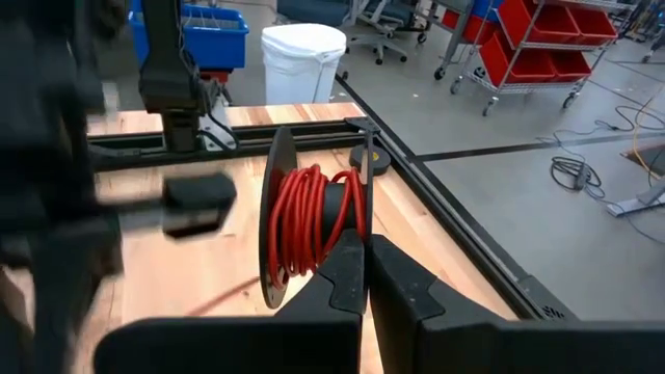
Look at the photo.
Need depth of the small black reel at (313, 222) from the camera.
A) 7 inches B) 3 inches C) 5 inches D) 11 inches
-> C) 5 inches
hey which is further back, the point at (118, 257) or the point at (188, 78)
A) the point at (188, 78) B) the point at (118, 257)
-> A) the point at (188, 78)
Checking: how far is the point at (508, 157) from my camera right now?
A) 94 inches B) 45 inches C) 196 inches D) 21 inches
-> A) 94 inches
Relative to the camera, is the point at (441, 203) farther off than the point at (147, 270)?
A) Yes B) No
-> A) Yes
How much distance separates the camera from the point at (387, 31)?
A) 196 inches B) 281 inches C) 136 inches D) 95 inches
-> C) 136 inches
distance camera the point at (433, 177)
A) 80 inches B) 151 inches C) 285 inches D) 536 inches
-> A) 80 inches
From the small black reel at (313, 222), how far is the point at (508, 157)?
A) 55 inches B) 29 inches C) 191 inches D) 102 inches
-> D) 102 inches
